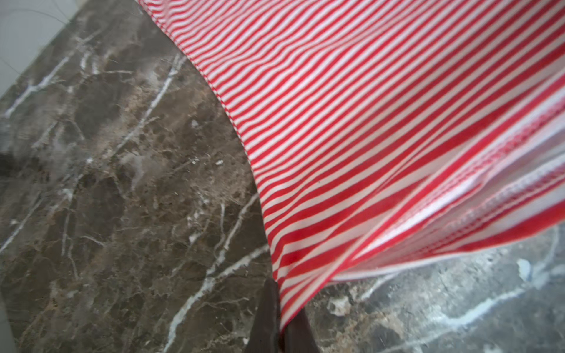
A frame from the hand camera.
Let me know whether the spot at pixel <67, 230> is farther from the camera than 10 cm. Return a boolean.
True

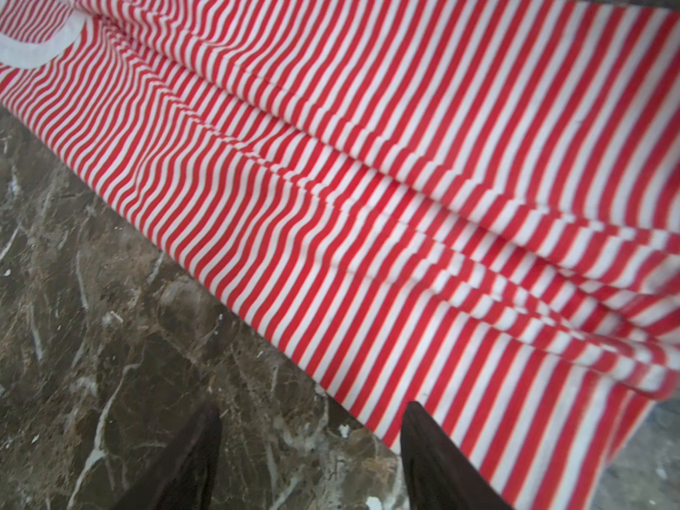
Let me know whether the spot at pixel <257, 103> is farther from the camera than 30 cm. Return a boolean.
False

